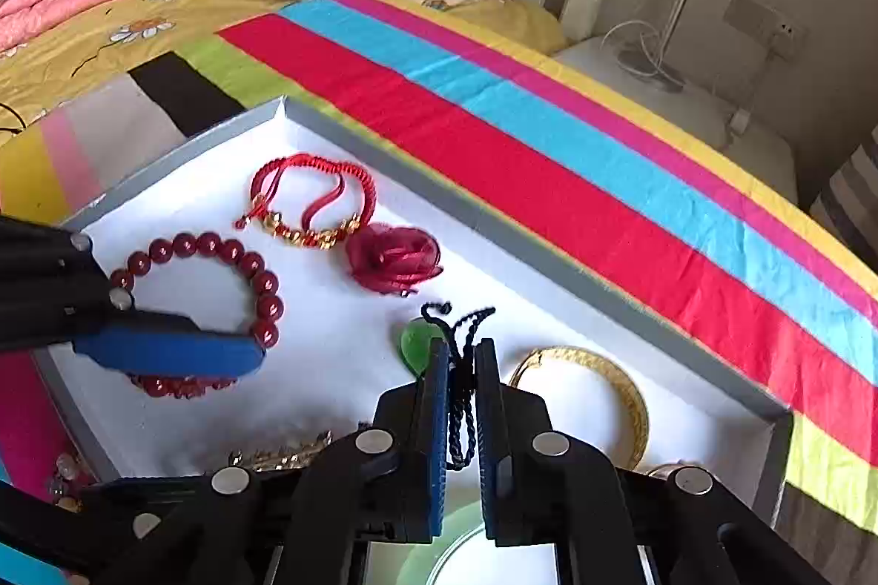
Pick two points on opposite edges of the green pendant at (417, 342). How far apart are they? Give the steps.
True size: about 1.8 cm
Endpoints: (406, 364), (429, 322)
Size in pixels = sqrt((429 - 406)^2 + (364 - 322)^2) = 48 px
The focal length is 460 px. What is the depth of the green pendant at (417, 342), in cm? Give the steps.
Depth = focal length * true size / size in pixels = 460 * 1.8 / 48 = 17.2 cm
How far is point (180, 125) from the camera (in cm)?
24.0
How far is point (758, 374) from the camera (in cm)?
19.6
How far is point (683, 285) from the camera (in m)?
0.228
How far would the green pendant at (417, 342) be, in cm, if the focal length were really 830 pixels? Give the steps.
Depth = focal length * true size / size in pixels = 830 * 1.8 / 48 = 31.1 cm
